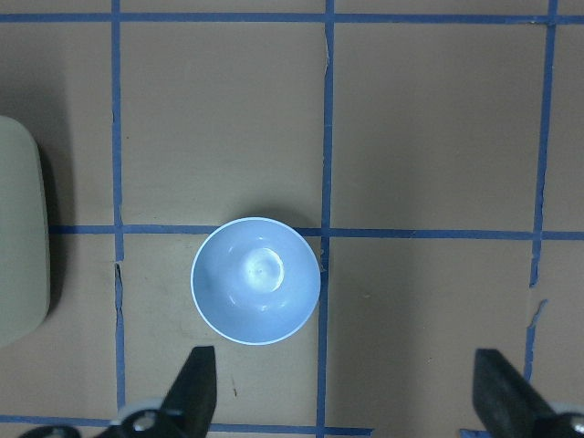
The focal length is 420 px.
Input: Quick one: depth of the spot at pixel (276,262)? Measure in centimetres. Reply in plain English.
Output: The spot at pixel (276,262) has a depth from the camera of 47.9 centimetres.
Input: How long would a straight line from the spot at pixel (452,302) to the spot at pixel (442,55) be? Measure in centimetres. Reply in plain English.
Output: Measured point to point, the spot at pixel (452,302) and the spot at pixel (442,55) are 27.8 centimetres apart.
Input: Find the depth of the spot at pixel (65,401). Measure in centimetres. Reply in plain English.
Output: The picture puts the spot at pixel (65,401) at a depth of 51.5 centimetres.
